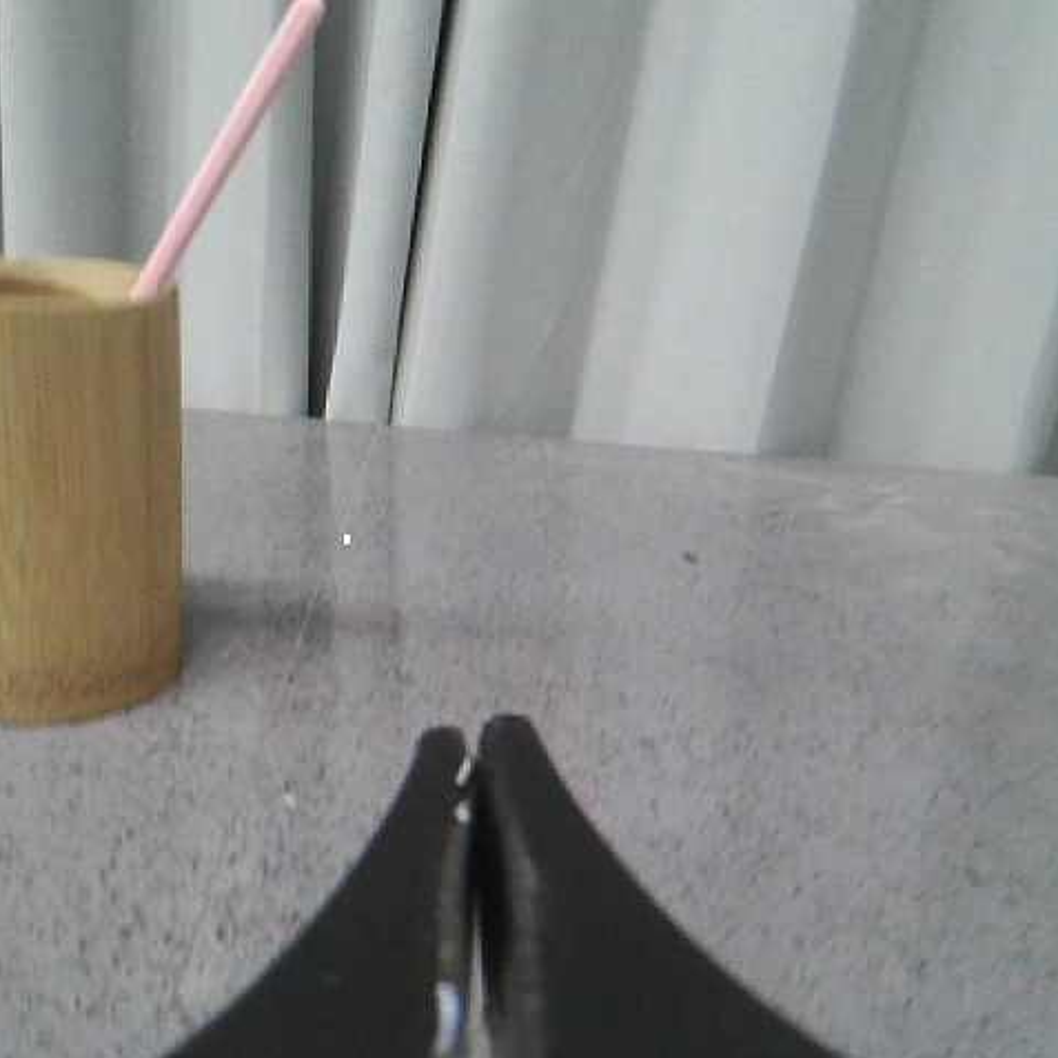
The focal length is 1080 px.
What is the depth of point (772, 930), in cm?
27.2
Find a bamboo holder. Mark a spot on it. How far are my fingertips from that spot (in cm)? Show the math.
Where the fingertips would meet: pixel (490, 803), depth ≈ 11.7 cm
Bamboo holder: pixel (41, 375), depth ≈ 29.9 cm
Ahead = object depth − fingertip depth = 29.9 − 11.7 = 18.2 cm
Right of the fingertips ≈ -12.2 cm
Down from the fingertips ≈ -6.8 cm
Straight-line distance = √(ahead² + right² + down²) = √(18.2² + (-12.2)² + (-6.8)²) = 22.9 cm
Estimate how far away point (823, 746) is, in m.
0.357
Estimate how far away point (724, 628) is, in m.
0.439
